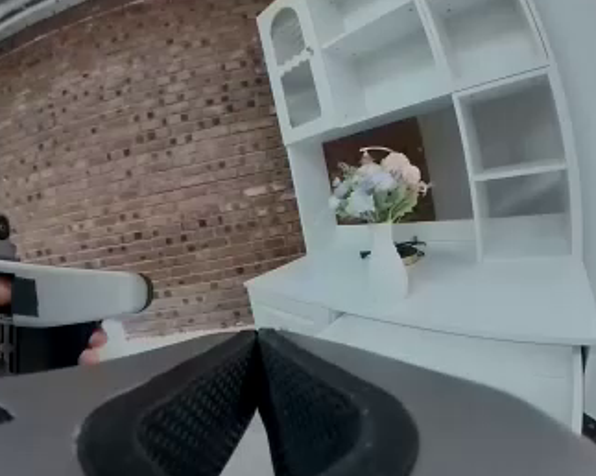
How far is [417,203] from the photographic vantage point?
166.0 centimetres

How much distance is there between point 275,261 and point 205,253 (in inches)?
15.83

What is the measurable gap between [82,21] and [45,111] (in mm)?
648

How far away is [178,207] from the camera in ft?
4.801

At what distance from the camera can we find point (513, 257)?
2.496 feet

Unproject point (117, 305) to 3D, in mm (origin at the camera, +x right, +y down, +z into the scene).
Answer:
(-92, 38, 128)

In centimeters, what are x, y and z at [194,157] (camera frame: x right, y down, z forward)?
(-56.8, -43.7, 142.4)

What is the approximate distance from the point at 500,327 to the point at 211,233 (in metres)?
1.362

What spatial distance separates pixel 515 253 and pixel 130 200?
1.776 meters

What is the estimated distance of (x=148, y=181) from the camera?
1.413m

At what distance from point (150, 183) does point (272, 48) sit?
38.64 inches

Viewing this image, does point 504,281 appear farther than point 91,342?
Yes

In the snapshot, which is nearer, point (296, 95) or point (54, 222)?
point (296, 95)

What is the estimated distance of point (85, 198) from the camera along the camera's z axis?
4.517 feet

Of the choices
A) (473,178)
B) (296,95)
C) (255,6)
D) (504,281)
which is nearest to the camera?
(504,281)

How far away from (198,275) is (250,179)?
0.630 m

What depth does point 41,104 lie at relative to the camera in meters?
1.193

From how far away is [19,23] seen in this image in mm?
969

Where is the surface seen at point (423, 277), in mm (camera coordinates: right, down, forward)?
(380, 125, 835)

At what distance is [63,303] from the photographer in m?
0.112

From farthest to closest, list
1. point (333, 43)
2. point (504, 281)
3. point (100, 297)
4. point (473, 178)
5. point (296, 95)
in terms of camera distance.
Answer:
1. point (296, 95)
2. point (333, 43)
3. point (473, 178)
4. point (504, 281)
5. point (100, 297)

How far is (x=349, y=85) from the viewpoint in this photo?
1081 mm

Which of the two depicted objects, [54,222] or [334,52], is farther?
[54,222]
